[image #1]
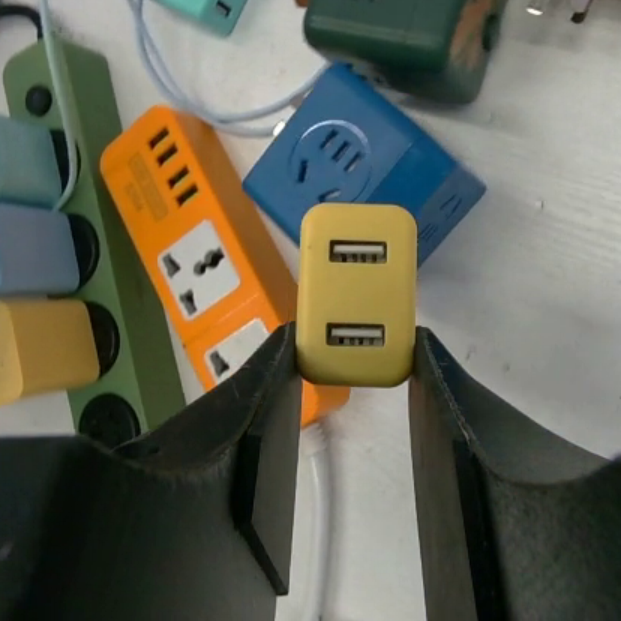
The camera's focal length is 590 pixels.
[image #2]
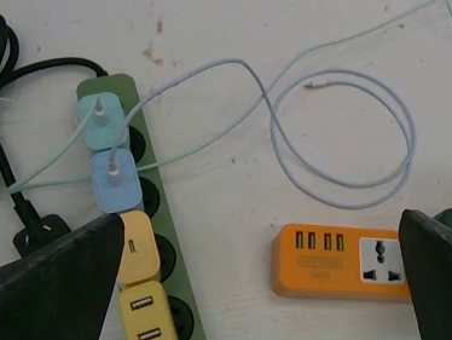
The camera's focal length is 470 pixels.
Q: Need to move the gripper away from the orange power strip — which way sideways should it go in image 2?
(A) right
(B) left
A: (B)
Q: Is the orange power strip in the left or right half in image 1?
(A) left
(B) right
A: (A)
